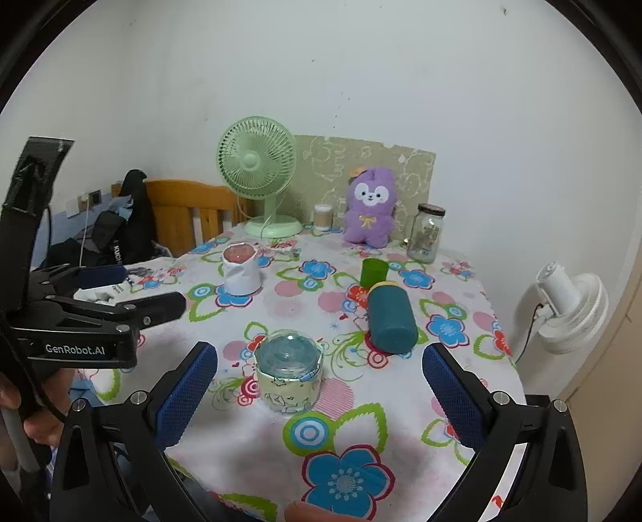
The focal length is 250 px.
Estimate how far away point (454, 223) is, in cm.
65.1
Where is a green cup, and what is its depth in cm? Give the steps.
Location: (373, 269)
Endpoints: (361, 272), (386, 276)
Size in pixels = √((386 - 361)² + (276 - 272)²) = 25 px
Physical size ≈ 4.7 cm
Distance from the camera = focal length × physical size / size in pixels = 250 × 4.7 / 25 = 47.0 cm
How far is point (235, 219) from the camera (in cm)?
82.0
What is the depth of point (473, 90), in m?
0.454
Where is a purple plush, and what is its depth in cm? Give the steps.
Location: (371, 200)
Endpoints: (346, 205), (393, 208)
Size in pixels = √((393 - 346)² + (208 - 205)²) = 47 px
Physical size ≈ 12.7 cm
Distance from the camera = focal length × physical size / size in pixels = 250 × 12.7 / 47 = 67.6 cm
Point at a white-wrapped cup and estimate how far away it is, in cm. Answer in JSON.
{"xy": [241, 276], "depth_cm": 39.3}
